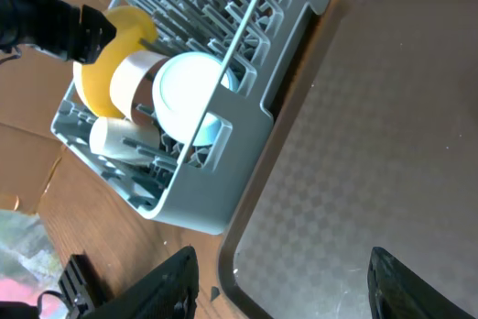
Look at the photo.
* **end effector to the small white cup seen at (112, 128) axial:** 351mm
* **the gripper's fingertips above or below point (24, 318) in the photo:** Above
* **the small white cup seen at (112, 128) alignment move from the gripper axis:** Left 253mm, down 65mm
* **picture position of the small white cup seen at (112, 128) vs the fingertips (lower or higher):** Higher
